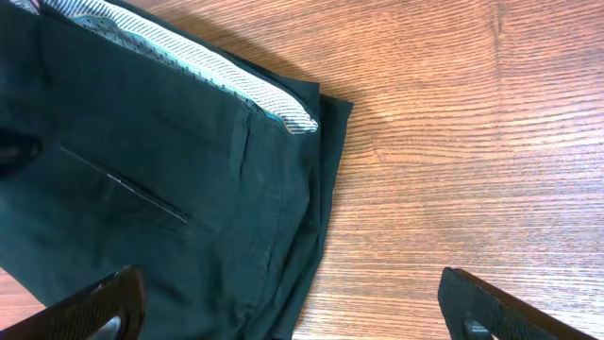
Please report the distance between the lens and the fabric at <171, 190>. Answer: 25.3cm.
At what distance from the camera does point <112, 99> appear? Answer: 26.2cm.
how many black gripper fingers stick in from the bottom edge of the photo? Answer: two of them
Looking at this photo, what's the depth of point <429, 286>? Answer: 20.4cm.
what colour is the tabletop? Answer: the tabletop is a warm brown wood colour.
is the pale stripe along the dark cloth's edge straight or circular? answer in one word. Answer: straight
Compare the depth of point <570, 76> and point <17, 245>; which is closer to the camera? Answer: Point <570, 76>.
